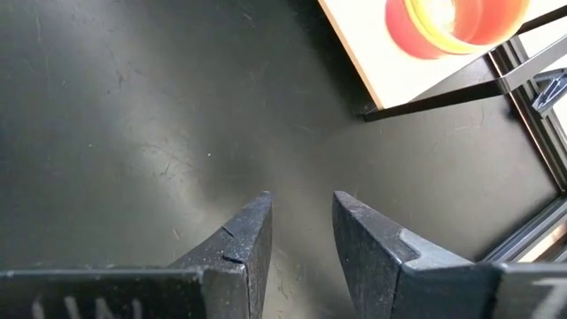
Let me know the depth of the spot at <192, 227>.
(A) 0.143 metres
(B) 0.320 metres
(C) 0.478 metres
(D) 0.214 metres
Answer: (B)
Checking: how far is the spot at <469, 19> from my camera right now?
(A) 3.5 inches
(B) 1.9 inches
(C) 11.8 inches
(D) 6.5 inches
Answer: (C)
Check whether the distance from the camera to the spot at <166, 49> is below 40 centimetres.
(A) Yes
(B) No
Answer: (A)
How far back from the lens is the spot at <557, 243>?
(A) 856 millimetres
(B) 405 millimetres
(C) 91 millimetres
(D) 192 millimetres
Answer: (B)
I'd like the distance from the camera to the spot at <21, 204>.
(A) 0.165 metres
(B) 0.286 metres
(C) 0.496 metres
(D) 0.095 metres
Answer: (B)
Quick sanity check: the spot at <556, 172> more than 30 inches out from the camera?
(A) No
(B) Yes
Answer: (A)
